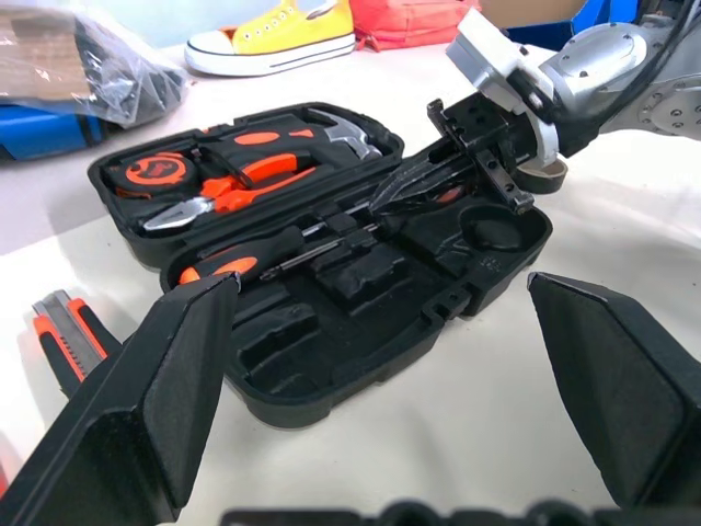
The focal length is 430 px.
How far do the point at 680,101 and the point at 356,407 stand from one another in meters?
0.258

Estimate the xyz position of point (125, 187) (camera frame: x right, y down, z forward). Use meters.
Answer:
(-0.158, -0.055, 0.304)

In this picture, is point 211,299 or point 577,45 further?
point 577,45

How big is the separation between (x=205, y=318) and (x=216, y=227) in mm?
201

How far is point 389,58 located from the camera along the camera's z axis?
2.137ft

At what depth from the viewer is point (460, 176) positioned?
0.945 ft

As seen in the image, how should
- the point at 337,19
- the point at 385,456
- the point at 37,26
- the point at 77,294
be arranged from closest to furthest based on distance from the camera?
1. the point at 385,456
2. the point at 77,294
3. the point at 37,26
4. the point at 337,19

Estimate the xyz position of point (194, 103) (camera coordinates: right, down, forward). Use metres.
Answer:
(-0.181, -0.190, 0.503)

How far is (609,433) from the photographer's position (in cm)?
7.4

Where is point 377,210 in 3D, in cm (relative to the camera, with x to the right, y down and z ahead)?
(2.0, -3.7, 29.4)

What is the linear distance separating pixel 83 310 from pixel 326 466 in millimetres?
164

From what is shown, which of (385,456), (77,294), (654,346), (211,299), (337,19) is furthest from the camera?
(337,19)

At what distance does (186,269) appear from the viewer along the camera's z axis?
0.250 m

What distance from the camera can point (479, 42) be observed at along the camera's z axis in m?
0.220

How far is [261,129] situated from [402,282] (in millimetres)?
203

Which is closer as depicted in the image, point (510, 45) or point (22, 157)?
point (510, 45)

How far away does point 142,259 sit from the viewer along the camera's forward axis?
0.270 metres

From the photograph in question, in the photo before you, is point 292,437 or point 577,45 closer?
point 292,437

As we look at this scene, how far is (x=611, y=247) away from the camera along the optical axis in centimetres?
31.7

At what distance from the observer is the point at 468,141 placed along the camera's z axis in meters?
0.265

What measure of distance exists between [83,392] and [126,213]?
0.839ft

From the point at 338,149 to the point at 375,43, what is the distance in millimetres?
412

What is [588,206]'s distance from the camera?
1.171 ft
